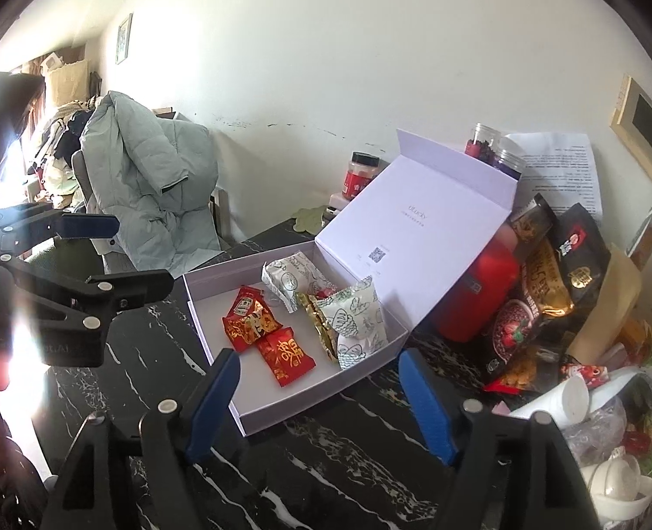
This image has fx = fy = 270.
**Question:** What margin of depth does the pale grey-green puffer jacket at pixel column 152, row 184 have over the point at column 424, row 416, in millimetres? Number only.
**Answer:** 579

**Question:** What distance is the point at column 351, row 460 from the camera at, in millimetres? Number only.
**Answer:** 228

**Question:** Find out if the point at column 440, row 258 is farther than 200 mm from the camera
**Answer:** Yes.

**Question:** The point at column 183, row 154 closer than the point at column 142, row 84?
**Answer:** Yes.

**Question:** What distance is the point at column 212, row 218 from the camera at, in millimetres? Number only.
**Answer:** 948

